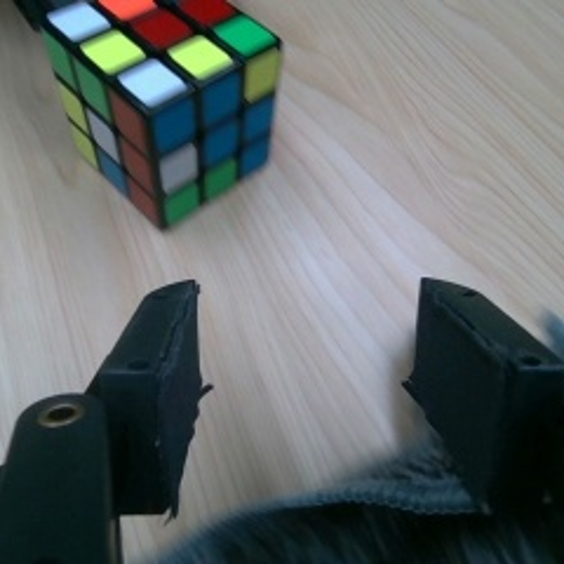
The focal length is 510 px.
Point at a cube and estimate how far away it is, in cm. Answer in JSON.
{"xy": [168, 64], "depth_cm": 15.4}
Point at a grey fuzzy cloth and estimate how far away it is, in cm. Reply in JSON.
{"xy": [398, 515], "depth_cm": 13.7}
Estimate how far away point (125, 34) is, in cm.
16.0
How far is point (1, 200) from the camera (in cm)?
19.1
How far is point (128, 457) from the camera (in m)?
0.070
